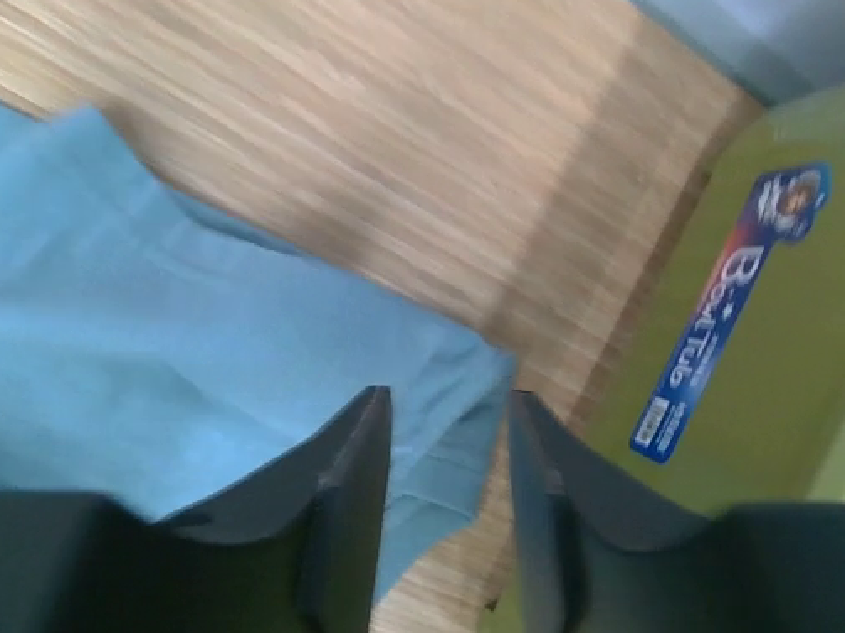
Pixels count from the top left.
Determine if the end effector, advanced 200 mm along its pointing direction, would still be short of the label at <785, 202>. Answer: no
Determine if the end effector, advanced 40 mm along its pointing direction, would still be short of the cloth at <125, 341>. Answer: yes
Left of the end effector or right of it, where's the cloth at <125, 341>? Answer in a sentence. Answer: It's left for the cloth at <125, 341>.
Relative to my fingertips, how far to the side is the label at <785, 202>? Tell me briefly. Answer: Approximately 122 mm right.
